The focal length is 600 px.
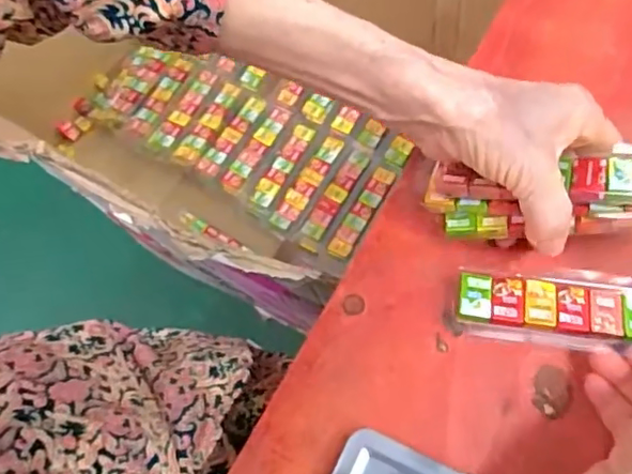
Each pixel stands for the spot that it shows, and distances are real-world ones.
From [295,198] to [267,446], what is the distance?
45.1 cm

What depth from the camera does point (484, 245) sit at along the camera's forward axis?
32.8 centimetres

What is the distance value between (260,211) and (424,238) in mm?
423

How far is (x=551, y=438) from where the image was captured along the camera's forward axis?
0.290 metres

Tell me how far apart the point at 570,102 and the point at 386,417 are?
0.184 metres

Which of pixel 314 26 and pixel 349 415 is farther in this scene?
pixel 349 415

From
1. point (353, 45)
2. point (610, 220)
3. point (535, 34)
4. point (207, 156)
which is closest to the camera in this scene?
point (353, 45)

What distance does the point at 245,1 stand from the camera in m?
0.275

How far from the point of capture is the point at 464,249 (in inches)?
13.02

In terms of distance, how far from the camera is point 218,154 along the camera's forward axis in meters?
0.772

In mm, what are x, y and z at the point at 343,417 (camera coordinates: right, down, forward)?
(16, 95, 312)

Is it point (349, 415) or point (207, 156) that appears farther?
point (207, 156)

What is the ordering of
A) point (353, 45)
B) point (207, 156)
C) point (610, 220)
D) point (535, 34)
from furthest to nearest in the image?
point (207, 156), point (535, 34), point (610, 220), point (353, 45)

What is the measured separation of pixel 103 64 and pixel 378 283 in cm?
66.1

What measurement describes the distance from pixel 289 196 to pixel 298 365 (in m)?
0.431

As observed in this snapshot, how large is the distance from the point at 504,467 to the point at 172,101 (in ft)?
2.129

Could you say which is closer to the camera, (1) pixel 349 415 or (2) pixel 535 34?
(1) pixel 349 415

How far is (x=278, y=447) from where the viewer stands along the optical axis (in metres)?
0.311

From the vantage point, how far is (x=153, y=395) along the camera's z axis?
41.0 cm

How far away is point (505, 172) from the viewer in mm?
271

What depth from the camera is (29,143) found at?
19.04 inches

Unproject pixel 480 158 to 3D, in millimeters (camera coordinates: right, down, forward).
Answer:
(77, -36, 271)

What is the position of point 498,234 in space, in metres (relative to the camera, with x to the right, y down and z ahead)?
(0.099, -0.001, 0.312)
